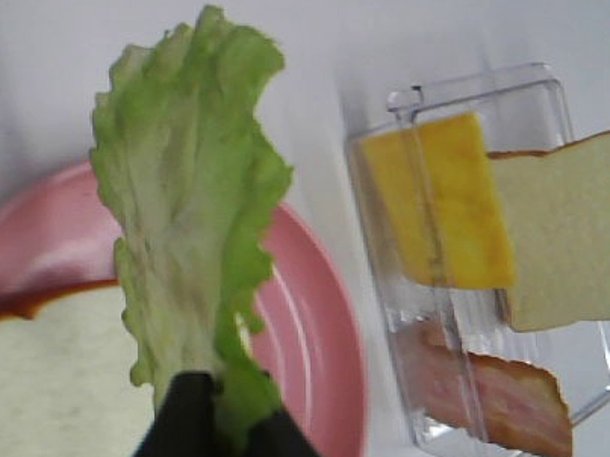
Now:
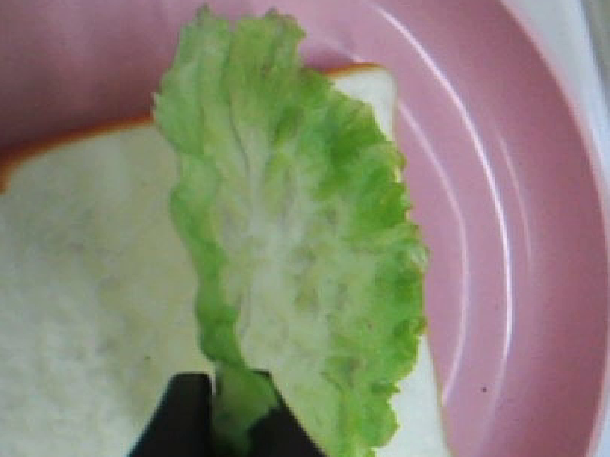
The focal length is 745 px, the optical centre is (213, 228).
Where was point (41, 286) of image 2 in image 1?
[46, 373]
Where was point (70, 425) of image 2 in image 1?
[52, 456]
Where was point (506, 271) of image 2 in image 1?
[308, 389]
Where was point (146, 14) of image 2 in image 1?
[110, 224]
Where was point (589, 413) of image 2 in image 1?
out of view
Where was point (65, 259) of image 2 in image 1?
[61, 358]
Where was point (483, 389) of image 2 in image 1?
out of view
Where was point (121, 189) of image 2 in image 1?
[94, 322]
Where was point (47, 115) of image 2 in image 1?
[50, 277]
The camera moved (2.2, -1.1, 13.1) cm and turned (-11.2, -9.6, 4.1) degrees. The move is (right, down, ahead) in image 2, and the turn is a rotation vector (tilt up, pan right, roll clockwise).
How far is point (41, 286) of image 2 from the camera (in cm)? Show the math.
Match in image 1: (46, 373)
Lens distortion: small
Corrected for the turn = (46, 373) rotated by (11.2, 9.6, -4.1) degrees = (181, 231)
Disparity in x = 181 − 41 = 140 px
Pixels from centre = 181 − 213 = -32 px
Depth = (focal length × move right − pixels from centre × move ahead) ÷ disparity = (745 × 2.2 − (-32) × 13.1) ÷ 140 = (1639 − (-419.2)) ÷ 140 = 2058.2 ÷ 140 = 14.7 cm
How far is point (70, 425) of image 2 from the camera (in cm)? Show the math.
Match in image 1: (52, 456)
Lens distortion: small
Corrected for the turn = (52, 456) rotated by (11.2, 9.6, -4.1) degrees = (194, 307)
Disparity in x = 194 − 70 = 124 px
Pixels from centre = 194 − 213 = -19 px
Depth = (focal length × move right − pixels from centre × move ahead) ÷ disparity = (745 × 2.2 − (-19) × 13.1) ÷ 124 = (1639 − (-248.9)) ÷ 124 = 1887.9 ÷ 124 = 15.2 cm
